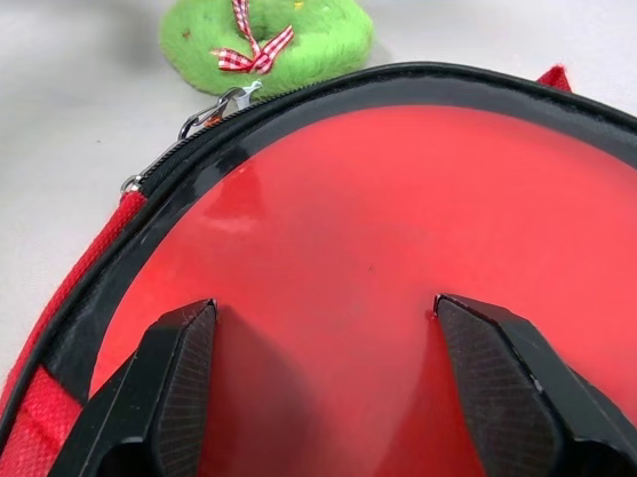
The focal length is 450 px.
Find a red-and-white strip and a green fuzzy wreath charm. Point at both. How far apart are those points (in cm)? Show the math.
Red-and-white strip: at (233, 62), depth ≈ 15.9 cm
Green fuzzy wreath charm: at (289, 45), depth ≈ 16.3 cm
Difference across the image ≈ 2.1 cm
Depth difference = 16.3 − 15.9 = 0.4 cm
Total distance = √(difference across the image² + depth difference²) = √(2.1² + 0.4²) = 2.1 cm
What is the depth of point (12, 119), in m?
0.18
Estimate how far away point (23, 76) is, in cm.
19.2
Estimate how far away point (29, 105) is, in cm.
18.2
